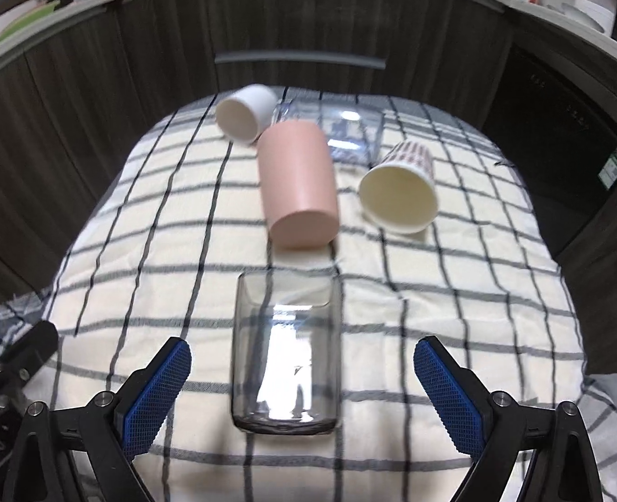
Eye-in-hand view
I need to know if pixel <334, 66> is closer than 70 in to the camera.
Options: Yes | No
Yes
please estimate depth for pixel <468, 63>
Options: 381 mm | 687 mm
687 mm
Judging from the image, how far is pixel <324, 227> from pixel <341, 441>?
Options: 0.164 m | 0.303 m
0.164 m
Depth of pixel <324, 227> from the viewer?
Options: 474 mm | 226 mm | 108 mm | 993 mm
226 mm
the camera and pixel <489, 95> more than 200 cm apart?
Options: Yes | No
No
